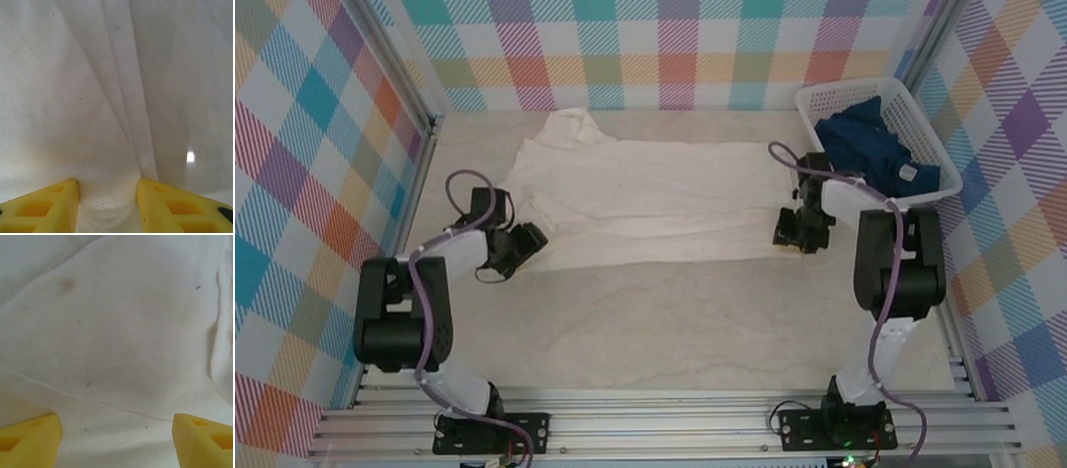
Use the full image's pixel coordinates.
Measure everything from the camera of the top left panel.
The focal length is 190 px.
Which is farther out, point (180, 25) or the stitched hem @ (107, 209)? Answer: The stitched hem @ (107, 209).
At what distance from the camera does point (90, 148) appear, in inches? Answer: About 3.3 inches.
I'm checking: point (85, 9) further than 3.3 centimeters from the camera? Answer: Yep.
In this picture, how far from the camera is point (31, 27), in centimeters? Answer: About 7.1 centimeters.
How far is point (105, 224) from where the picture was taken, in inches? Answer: About 3.8 inches.
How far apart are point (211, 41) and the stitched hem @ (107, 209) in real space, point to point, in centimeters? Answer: About 8.5 centimeters.
